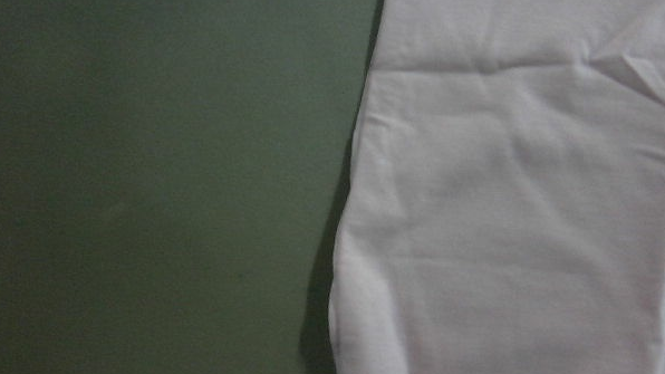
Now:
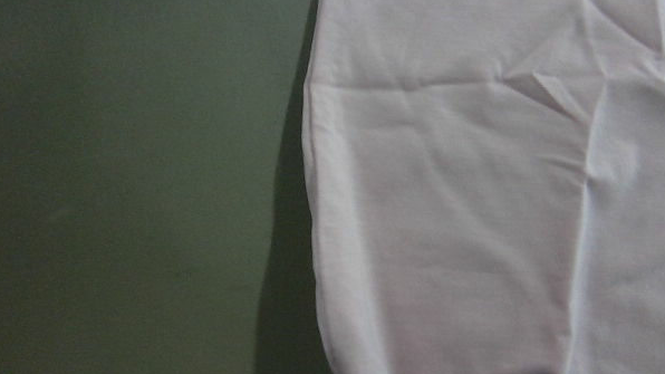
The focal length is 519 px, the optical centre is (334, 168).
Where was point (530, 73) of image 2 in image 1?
[620, 54]
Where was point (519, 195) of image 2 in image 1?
[606, 189]
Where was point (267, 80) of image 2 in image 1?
[332, 63]
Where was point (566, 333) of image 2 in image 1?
[657, 341]
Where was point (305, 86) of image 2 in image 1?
[373, 69]
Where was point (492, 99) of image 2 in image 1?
[577, 84]
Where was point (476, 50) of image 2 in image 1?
[560, 30]
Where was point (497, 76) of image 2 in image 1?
[583, 58]
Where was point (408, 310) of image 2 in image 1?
[484, 312]
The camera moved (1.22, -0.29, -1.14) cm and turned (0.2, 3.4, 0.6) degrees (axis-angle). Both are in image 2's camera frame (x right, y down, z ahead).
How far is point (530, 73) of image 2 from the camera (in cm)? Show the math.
In image 1: (620, 54)
Lens distortion: small
With the camera's turn undone = (620, 54) rotated by (-0.2, -3.4, -0.6) degrees = (580, 57)
Parallax in x = 580 − 530 = 50 px
Pixels from centre = 580 − 334 = 246 px
Depth = (focal length × move right − pixels from centre × move ahead) / parallax = (519 × 1.22 − 246 × (-1.14)) / 50 = (633.18 − (-280.44)) / 50 = 913.62 / 50 = 18.3 cm
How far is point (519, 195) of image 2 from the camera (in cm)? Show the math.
In image 1: (606, 189)
Lens distortion: small
With the camera's turn undone = (606, 189) rotated by (-0.2, -3.4, -0.6) degrees = (568, 188)
Parallax in x = 568 − 519 = 49 px
Pixels from centre = 568 − 334 = 234 px
Depth = (focal length × move right − pixels from centre × move ahead) / parallax = (519 × 1.22 − 234 × (-1.14)) / 49 = (633.18 − (-266.76)) / 49 = 899.94 / 49 = 18.4 cm
